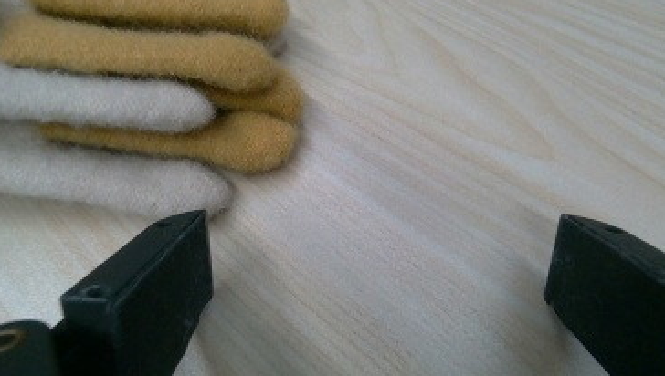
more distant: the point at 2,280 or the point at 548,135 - The point at 548,135.
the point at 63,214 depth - 11.2 centimetres.
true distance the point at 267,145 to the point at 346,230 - 3.3 centimetres.
